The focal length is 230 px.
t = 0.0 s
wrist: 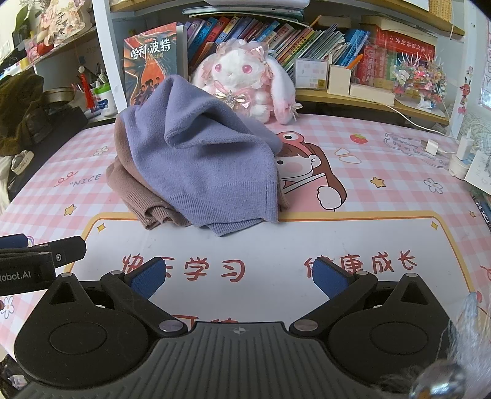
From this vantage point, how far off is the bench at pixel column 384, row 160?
0.339 metres
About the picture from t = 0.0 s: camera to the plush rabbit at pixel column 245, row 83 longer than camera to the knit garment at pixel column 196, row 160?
yes
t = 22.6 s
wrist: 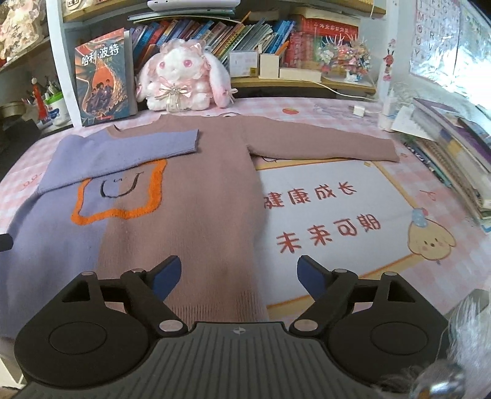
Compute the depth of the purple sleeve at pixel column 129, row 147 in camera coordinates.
0.362 metres
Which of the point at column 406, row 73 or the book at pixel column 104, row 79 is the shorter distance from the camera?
the book at pixel column 104, row 79
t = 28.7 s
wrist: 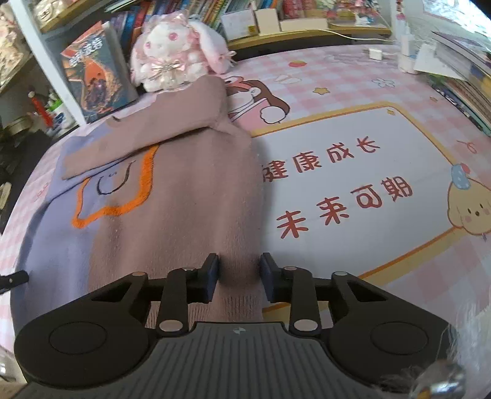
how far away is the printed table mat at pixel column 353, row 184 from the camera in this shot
0.188 metres
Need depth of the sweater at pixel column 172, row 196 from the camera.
0.225 metres
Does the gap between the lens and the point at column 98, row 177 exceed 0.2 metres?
yes
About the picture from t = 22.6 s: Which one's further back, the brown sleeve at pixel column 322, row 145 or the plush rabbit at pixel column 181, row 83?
the plush rabbit
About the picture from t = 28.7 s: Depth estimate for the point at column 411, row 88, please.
0.265 metres
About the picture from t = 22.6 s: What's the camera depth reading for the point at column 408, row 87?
0.715 metres
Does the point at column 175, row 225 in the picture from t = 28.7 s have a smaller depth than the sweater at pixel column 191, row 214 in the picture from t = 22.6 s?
yes
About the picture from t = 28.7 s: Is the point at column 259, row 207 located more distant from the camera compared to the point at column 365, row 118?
no
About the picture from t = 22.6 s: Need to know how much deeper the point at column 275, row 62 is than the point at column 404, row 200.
0.269 metres
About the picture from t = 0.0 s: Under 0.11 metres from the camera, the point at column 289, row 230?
no
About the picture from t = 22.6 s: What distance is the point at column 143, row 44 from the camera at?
0.473 metres
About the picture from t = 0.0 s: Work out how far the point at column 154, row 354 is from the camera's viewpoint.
0.044 metres
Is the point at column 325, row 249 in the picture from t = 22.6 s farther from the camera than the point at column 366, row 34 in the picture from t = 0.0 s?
no
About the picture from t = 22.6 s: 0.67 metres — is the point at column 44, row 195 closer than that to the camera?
yes
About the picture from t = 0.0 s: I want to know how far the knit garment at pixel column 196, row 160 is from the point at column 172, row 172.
0.033 metres
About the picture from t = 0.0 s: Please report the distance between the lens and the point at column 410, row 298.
0.066 metres
